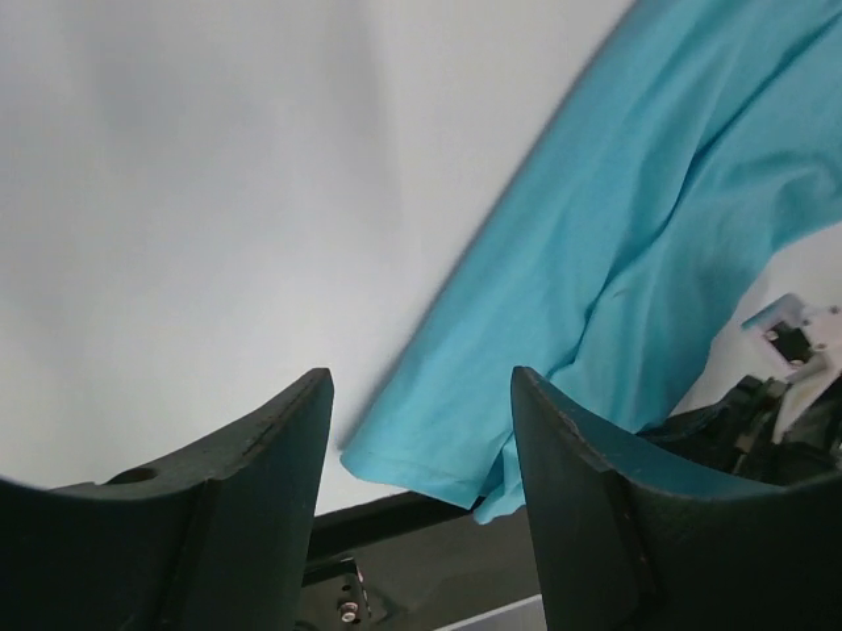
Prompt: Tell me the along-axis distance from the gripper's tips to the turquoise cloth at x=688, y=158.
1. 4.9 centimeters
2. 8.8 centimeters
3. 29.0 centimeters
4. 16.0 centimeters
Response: 4

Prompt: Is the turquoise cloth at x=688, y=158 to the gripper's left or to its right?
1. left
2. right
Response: 2

